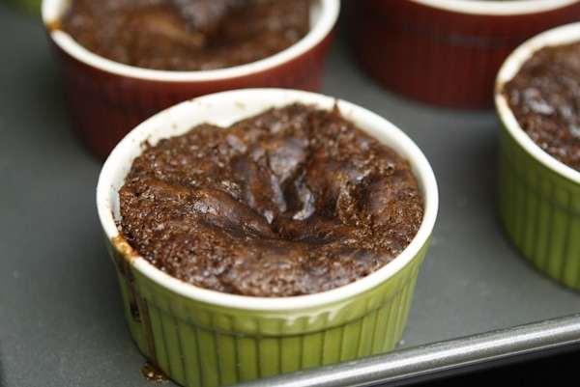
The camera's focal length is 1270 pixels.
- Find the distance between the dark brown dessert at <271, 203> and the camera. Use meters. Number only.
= 0.352
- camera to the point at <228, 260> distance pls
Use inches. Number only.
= 12.5
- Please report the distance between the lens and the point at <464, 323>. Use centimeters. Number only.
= 36.3
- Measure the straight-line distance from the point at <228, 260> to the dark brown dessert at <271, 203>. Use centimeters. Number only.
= 3.9
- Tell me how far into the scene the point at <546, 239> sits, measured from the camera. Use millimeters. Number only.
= 371
